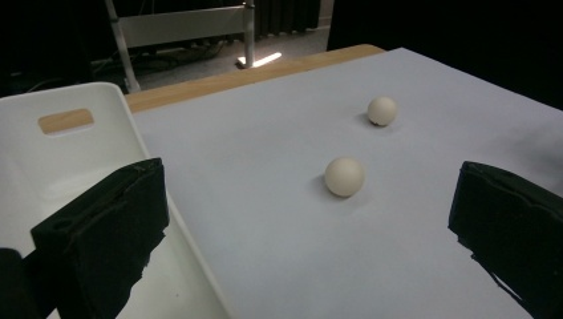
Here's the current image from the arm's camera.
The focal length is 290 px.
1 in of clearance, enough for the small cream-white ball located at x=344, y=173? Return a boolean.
False
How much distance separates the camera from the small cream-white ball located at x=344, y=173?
About 11.1 in.
